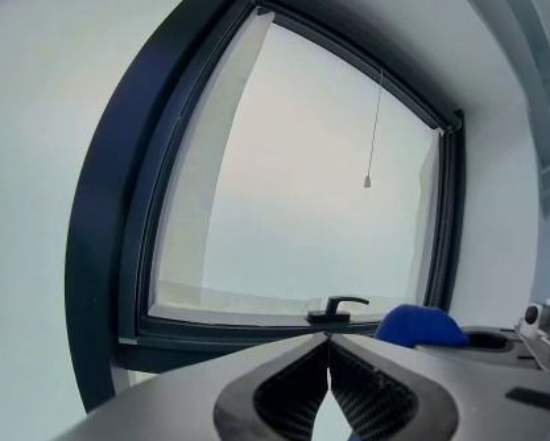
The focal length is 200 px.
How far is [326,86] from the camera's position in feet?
1.585

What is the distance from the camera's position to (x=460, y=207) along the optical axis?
50.2cm

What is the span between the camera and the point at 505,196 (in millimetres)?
359

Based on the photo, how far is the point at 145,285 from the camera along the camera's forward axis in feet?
1.043

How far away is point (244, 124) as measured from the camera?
42.7 centimetres

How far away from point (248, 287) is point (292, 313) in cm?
12.4

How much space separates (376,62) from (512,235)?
25.84 inches

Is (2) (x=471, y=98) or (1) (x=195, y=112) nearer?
(1) (x=195, y=112)

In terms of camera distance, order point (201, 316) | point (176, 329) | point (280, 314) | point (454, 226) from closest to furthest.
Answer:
1. point (176, 329)
2. point (201, 316)
3. point (280, 314)
4. point (454, 226)

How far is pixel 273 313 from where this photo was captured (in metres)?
0.431

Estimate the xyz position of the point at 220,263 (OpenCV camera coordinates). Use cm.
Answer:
(-11.1, 8.5, 40.7)

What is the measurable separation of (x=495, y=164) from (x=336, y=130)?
1.863 feet

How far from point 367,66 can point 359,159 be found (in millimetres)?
281

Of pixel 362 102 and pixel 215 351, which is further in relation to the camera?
pixel 362 102

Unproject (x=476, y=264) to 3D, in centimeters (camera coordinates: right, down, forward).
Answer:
(62.8, 13.6, 41.6)

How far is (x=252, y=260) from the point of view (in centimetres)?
42.5

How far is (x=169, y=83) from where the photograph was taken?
298 millimetres

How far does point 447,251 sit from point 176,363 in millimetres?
800

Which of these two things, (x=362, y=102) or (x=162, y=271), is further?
(x=362, y=102)

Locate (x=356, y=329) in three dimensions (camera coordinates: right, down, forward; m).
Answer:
(0.191, 0.271, 0.420)

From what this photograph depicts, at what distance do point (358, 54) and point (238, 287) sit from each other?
2.160ft

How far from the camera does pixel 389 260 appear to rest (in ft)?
1.735

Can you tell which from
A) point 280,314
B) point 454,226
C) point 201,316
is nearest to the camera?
point 201,316
